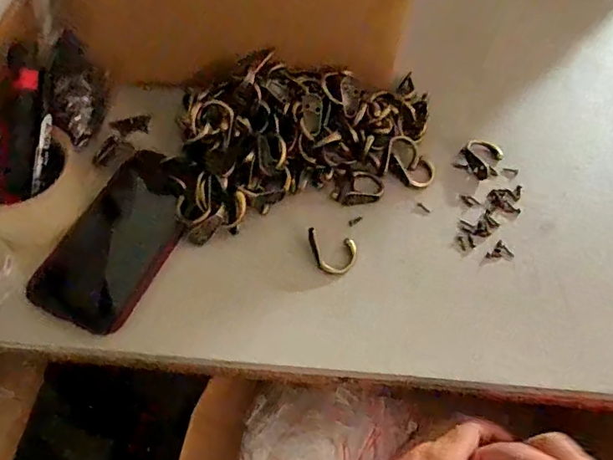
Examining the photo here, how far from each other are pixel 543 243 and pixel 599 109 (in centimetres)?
17.7

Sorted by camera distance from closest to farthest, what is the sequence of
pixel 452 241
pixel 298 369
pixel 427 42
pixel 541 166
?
pixel 298 369
pixel 452 241
pixel 541 166
pixel 427 42

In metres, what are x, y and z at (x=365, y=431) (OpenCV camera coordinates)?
(0.059, 0.200, 0.501)

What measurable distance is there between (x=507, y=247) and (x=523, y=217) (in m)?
0.04

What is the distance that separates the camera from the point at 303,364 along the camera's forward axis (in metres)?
0.39

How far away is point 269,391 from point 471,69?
393 millimetres

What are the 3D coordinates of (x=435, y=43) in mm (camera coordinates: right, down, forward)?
(135, -194, 528)

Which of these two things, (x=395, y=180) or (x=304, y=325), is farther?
(x=395, y=180)

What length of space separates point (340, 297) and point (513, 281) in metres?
0.14

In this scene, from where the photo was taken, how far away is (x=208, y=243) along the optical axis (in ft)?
1.39

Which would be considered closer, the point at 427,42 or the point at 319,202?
the point at 319,202

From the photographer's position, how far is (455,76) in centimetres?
52.3

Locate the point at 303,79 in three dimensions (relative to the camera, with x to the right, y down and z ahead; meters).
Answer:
(-0.003, -0.141, 0.473)

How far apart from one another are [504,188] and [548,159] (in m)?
0.06

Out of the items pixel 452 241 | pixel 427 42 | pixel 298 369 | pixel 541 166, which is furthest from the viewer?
pixel 427 42

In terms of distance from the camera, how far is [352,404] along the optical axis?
51.3 centimetres

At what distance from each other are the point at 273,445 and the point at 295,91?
13.28 inches

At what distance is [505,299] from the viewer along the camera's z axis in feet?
1.34

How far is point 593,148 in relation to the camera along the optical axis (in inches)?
19.22

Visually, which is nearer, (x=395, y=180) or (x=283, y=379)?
(x=283, y=379)

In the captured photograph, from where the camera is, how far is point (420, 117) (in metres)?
0.47

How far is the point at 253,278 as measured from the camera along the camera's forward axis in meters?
0.42

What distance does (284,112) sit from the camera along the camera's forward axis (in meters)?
0.45
